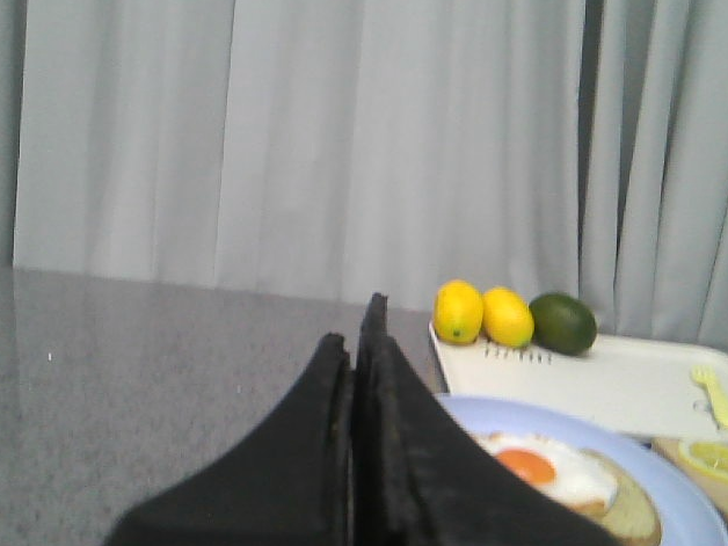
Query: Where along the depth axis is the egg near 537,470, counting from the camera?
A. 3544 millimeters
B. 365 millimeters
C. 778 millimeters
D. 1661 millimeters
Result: B.
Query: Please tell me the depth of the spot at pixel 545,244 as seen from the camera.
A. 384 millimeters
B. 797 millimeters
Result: B.
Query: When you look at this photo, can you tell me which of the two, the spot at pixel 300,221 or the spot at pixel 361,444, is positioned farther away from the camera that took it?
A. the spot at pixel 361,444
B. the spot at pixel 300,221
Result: B.
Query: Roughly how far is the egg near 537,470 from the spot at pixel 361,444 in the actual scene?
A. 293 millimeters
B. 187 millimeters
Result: A.
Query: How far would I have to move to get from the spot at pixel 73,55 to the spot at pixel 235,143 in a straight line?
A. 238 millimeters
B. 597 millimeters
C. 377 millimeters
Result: A.
